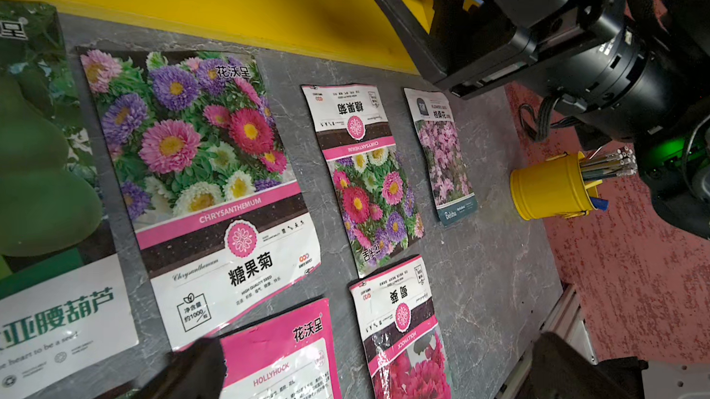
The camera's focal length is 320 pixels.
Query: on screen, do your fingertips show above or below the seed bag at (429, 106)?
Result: below
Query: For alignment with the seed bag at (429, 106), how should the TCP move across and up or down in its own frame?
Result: right: 7.3 cm, down: 4.2 cm
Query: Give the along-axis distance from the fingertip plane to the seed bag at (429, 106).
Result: 36.7 cm
